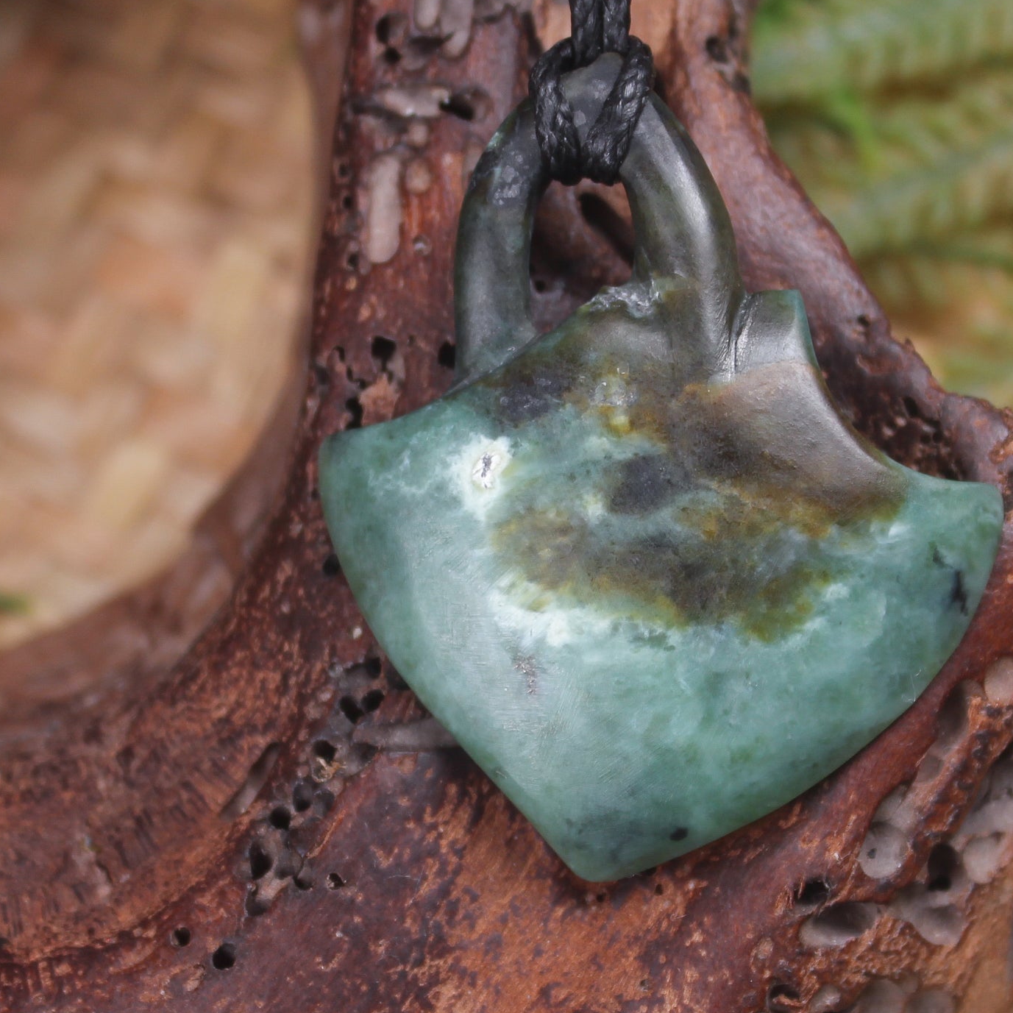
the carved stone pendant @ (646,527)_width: 4 cm
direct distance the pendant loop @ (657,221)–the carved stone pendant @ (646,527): 2 cm
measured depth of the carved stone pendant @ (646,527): 12 cm
